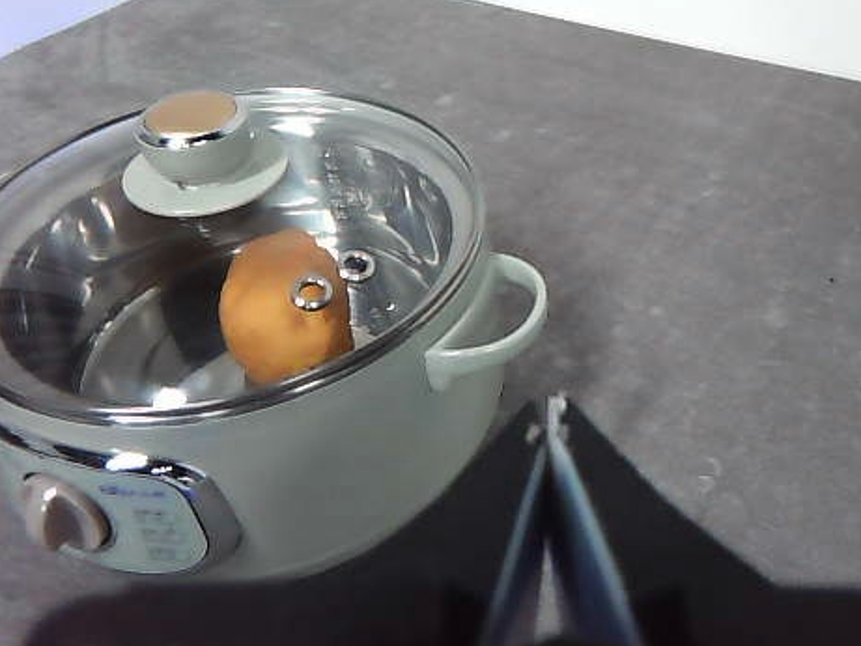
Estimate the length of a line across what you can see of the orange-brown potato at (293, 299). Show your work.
Real size: about 6.1 cm
Endpoints: (221, 329), (342, 280)
Size in the image = sqrt((342 - 221)^2 + (329 - 280)^2) = 131 px
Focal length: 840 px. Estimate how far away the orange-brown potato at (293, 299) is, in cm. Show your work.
Depth = focal length * real size / size in the image = 840 * 6.1 / 131 = 39.1 cm
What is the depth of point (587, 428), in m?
0.12
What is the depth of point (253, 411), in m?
0.31
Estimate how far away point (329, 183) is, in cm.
47.6
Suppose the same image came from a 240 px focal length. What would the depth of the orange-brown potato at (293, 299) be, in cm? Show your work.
Depth = focal length * real size / size in the image = 240 * 6.1 / 131 = 11.2 cm
